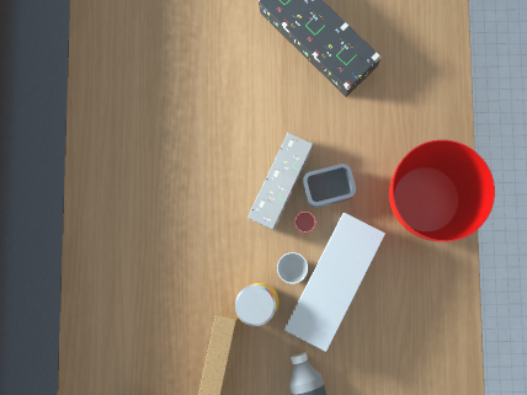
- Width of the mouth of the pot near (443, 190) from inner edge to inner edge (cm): 17.6
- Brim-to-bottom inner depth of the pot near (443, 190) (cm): 15.0
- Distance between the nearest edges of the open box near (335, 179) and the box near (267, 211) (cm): 1.1
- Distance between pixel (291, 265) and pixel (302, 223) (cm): 8.6
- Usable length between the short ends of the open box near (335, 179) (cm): 8.1
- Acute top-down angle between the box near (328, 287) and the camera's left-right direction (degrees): 62
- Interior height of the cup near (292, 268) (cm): 4.7
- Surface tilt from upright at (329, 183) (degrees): 90
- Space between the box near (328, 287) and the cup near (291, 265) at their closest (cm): 1.0
